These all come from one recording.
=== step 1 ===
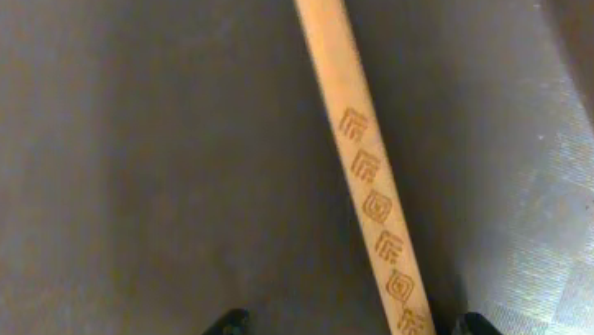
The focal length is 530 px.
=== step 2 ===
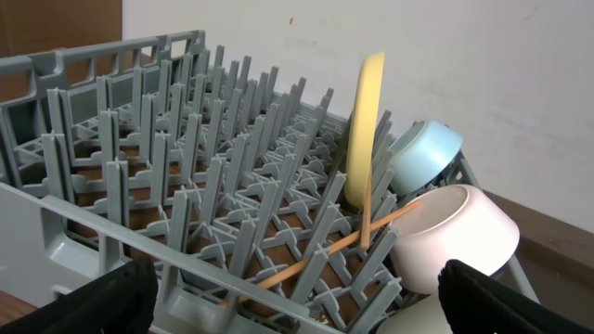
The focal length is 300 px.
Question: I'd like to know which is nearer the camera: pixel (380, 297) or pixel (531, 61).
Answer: Pixel (380, 297), it seems.

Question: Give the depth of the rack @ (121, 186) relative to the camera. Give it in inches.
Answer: It's 9.0 in away.

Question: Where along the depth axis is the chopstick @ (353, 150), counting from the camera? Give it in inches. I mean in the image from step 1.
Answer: It's 3.3 in away.

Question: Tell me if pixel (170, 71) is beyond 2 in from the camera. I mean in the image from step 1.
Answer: yes

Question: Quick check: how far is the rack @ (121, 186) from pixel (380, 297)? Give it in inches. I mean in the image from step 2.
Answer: They're about 8.2 in apart.

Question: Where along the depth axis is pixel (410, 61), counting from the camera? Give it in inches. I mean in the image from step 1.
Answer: It's 3.2 in away.

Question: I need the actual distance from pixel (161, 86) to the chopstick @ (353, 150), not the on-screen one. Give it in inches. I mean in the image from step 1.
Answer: Around 1.3 in, point to point.

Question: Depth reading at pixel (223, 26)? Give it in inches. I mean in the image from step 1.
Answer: 3.4 in from the camera.

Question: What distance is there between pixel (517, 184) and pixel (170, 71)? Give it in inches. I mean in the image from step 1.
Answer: ~2.3 in

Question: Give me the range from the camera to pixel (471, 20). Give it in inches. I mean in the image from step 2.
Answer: The camera is 19.2 in from pixel (471, 20).

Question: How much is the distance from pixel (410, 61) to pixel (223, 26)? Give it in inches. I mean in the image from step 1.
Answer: About 1.2 in.

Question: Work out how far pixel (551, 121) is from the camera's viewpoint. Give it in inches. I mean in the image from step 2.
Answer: 20.7 in, roughly.

